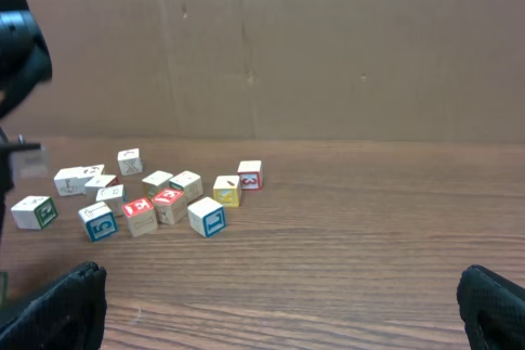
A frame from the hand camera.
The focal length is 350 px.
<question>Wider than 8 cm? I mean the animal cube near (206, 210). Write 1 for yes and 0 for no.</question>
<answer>0</answer>
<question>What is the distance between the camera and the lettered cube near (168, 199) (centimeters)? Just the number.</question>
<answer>42.4</answer>
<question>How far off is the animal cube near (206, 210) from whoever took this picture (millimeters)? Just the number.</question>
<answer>396</answer>
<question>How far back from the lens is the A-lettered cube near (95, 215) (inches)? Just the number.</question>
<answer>15.8</answer>
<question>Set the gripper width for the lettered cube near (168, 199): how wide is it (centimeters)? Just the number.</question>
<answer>3.5</answer>
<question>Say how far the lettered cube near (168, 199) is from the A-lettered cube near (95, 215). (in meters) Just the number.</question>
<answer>0.081</answer>
